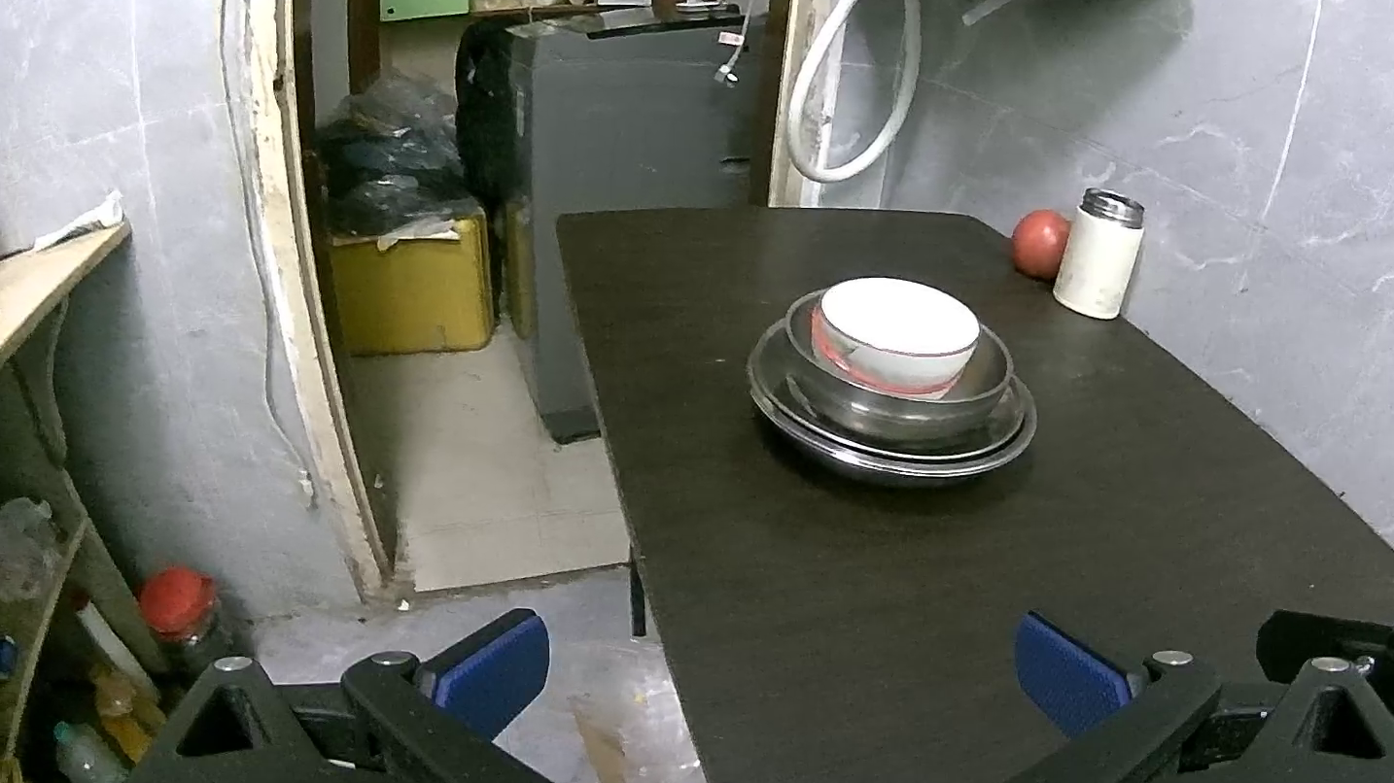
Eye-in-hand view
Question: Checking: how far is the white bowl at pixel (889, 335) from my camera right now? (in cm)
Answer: 36.5 cm

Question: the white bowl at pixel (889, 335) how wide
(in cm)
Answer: 8.5 cm

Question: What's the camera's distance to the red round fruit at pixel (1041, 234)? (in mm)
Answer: 641 mm

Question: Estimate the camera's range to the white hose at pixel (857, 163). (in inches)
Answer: 35.5 in

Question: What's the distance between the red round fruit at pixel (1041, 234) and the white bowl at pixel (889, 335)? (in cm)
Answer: 36.4 cm

